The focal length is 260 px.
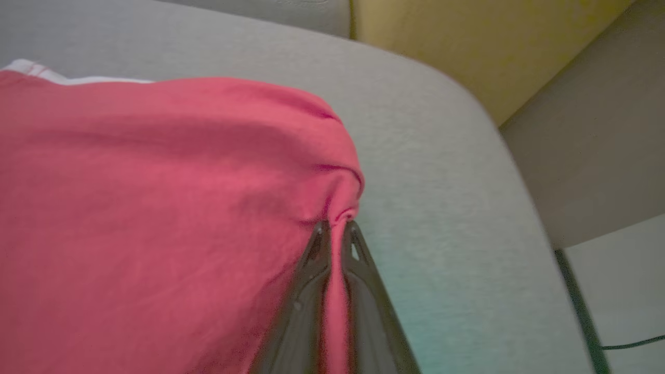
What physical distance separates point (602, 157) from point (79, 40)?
58.4 centimetres

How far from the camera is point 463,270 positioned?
150 mm

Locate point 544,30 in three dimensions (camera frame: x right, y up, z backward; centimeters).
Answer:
(27.8, 23.3, -32.0)

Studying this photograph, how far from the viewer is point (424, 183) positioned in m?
0.17

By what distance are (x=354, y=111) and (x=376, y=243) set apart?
4.09 inches

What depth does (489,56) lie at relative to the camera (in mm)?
352

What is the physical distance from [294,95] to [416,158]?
9.5cm

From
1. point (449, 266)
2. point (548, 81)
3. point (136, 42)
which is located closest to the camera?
point (449, 266)

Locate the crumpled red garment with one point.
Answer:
[155, 207]

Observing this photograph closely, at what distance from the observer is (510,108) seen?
441mm

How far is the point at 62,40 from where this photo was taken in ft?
0.51

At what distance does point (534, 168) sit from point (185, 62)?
1.748 feet

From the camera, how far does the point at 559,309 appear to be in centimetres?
16.2

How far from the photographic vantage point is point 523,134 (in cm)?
46.0

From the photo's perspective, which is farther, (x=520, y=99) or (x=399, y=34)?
(x=520, y=99)

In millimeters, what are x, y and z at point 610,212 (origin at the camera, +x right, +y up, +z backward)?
(437, -7, -384)

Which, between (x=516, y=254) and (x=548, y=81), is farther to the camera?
(x=548, y=81)

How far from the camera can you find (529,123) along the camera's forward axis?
44.9 centimetres
